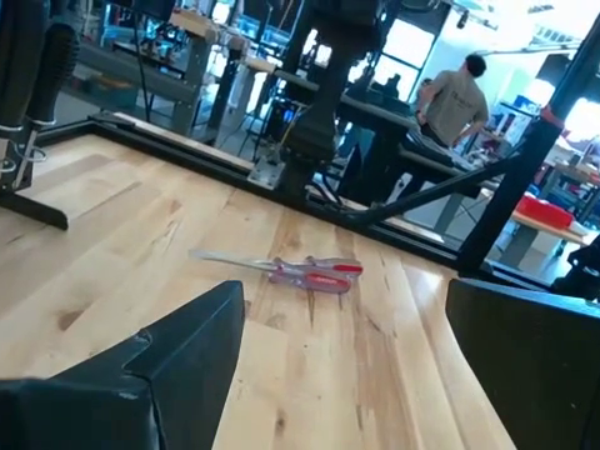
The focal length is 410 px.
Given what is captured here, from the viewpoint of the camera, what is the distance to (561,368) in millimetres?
63

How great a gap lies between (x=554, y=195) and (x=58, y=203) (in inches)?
180.72

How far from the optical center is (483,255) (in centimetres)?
73.4

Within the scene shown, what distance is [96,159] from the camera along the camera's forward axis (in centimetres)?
62.8

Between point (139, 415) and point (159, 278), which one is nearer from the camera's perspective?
point (139, 415)

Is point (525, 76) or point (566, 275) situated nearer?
point (566, 275)

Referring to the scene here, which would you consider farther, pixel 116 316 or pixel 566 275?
pixel 566 275

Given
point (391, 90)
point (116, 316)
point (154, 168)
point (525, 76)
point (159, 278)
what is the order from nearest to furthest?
point (116, 316)
point (159, 278)
point (154, 168)
point (391, 90)
point (525, 76)

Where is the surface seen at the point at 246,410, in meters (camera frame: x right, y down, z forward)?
(-0.041, 0.143, 0.311)

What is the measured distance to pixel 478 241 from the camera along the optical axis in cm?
72.9

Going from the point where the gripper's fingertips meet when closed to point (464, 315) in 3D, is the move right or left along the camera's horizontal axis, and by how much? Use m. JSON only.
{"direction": "right", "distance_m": 0.025}

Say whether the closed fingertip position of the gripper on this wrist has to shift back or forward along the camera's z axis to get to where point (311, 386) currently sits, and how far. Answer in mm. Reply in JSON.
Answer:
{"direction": "forward", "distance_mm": 250}

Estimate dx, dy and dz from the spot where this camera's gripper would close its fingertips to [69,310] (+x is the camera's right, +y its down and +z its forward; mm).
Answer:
(-204, 50, 229)

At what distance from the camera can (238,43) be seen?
2335 mm

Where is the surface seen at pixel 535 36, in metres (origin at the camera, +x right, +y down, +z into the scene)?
(2.648, -2.116, 4.433)

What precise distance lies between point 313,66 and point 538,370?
1221 mm

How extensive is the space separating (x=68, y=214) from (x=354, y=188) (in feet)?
3.07

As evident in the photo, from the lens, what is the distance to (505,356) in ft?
0.26

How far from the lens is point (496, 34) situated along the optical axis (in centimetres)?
448.5

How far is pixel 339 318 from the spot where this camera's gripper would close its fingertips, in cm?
37.6

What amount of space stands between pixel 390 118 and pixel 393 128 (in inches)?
1.20

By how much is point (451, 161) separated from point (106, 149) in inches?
37.07

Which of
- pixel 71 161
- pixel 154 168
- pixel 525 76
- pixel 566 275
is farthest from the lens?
pixel 525 76

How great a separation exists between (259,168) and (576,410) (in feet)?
2.49

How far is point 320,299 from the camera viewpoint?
1.627 feet

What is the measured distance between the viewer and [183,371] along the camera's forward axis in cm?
7.0

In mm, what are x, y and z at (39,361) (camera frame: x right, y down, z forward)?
(-182, 96, 286)
